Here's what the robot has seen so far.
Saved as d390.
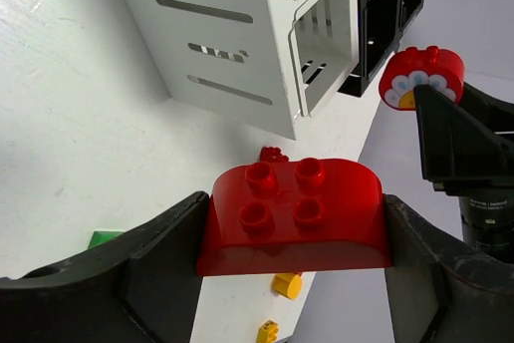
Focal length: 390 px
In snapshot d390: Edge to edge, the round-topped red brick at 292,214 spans three centimetres.
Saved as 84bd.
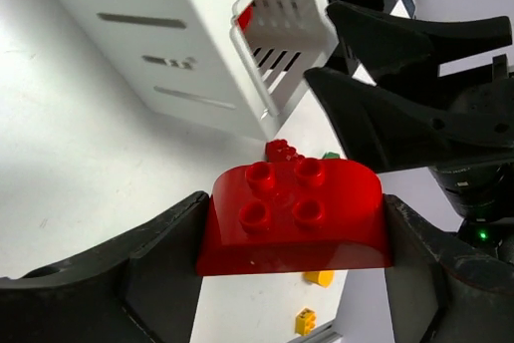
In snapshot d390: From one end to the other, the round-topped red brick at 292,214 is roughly six centimetres.
